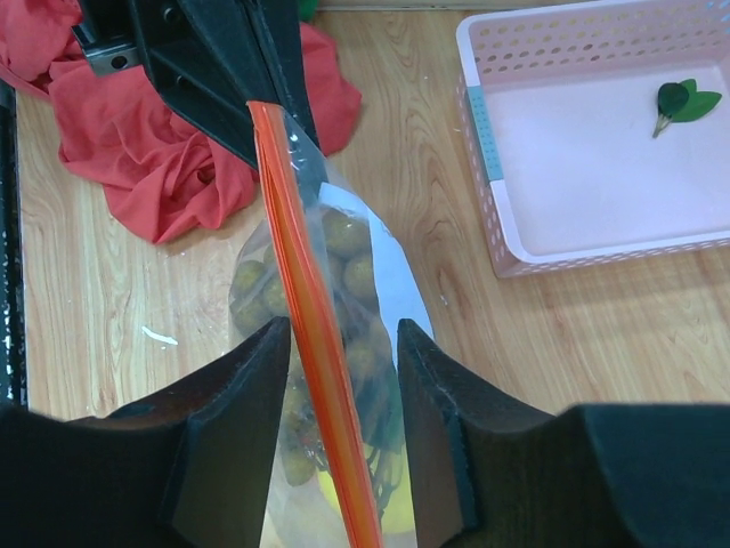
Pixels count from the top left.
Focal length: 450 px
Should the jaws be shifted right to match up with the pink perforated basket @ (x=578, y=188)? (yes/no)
yes
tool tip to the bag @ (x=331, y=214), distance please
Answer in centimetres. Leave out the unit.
4.2
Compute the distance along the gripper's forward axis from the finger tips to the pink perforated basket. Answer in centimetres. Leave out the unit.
23.8
